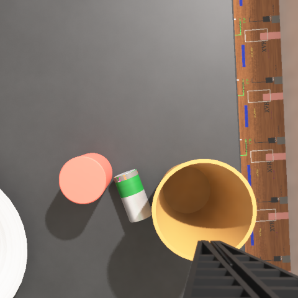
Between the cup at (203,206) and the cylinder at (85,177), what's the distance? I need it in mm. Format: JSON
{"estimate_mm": 136}
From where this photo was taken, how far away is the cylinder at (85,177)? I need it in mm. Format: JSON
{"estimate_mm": 304}
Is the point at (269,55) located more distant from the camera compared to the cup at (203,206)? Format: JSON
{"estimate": true}
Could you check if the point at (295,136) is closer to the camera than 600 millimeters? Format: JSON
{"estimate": false}
